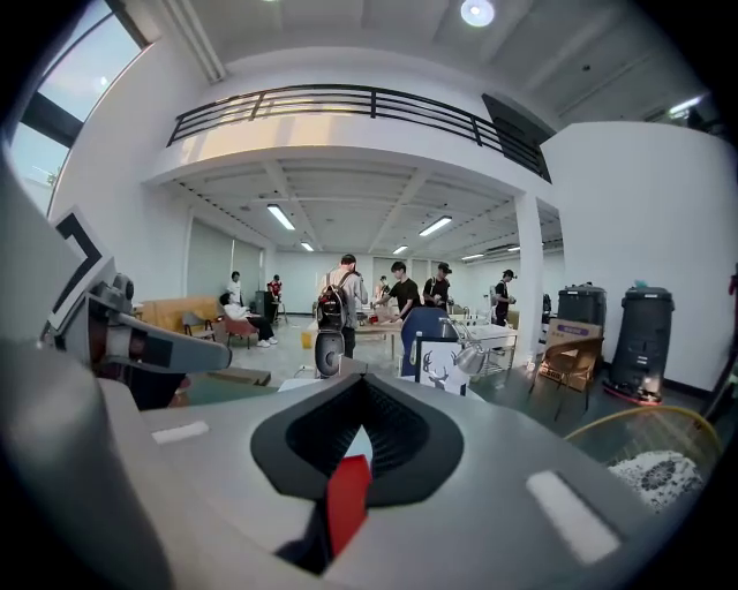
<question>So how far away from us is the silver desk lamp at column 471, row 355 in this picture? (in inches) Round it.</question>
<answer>12 inches</answer>
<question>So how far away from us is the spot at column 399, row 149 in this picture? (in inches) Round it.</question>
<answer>57 inches</answer>
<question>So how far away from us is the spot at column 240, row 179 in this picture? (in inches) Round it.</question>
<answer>82 inches</answer>
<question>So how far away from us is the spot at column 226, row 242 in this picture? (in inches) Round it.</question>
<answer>140 inches</answer>
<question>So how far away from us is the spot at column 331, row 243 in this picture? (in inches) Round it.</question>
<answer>178 inches</answer>
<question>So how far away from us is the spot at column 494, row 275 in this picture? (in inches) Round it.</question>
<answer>166 inches</answer>
